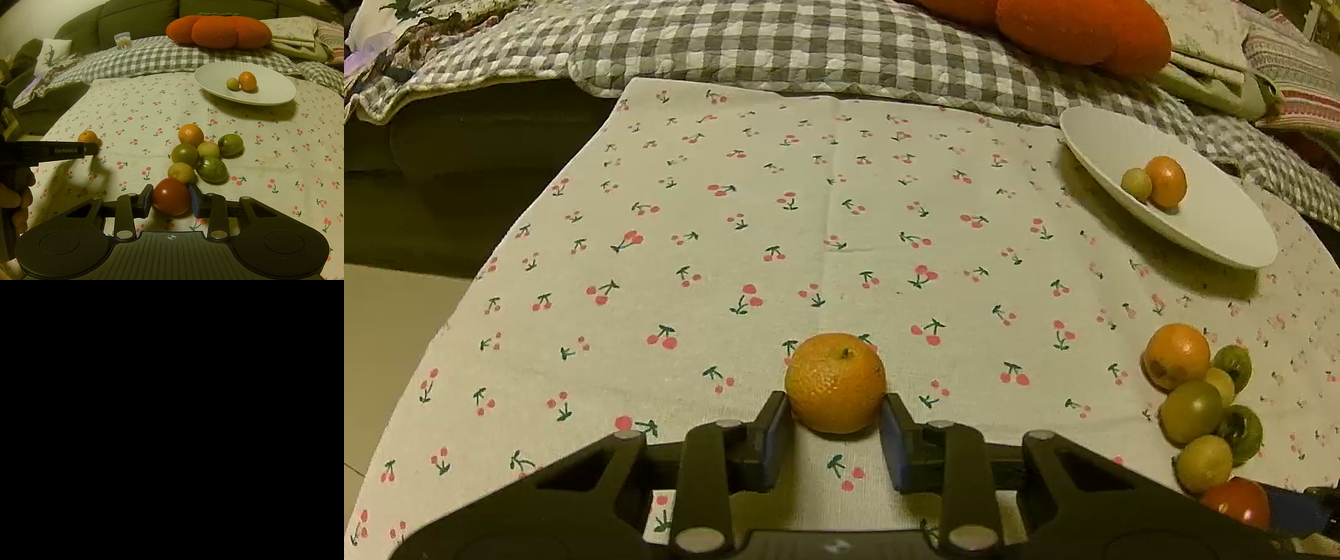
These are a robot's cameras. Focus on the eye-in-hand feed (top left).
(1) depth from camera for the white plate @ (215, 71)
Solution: around 32.6 cm
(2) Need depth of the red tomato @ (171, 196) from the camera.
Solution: around 11.8 cm
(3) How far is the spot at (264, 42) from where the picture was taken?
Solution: around 32.9 cm
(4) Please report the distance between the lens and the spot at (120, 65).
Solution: around 43.8 cm
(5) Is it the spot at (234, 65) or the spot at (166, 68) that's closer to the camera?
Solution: the spot at (234, 65)
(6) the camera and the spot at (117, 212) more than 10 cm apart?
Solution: nope
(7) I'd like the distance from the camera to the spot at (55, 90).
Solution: around 54.5 cm
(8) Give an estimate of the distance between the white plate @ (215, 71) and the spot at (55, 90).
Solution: around 66.4 cm
